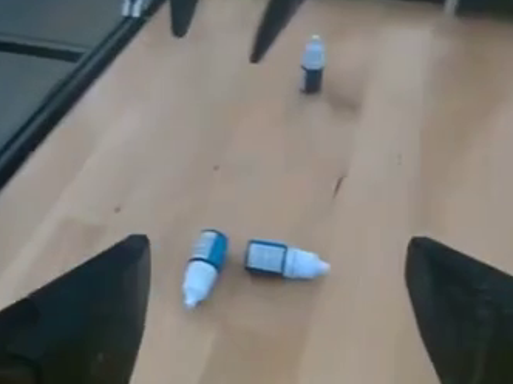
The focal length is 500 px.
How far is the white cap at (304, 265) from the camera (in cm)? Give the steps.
True size ~ 2.5 cm
Endpoints: (286, 261), (328, 272)
Size in the image = sqrt((328 - 286)**2 + (272 - 261)**2) = 43 px
Depth = focal length * true size / size in the image = 500 * 2.5 / 43 = 29.1 cm
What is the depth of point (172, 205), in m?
0.333
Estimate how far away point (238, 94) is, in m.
0.415
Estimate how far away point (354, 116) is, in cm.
39.0
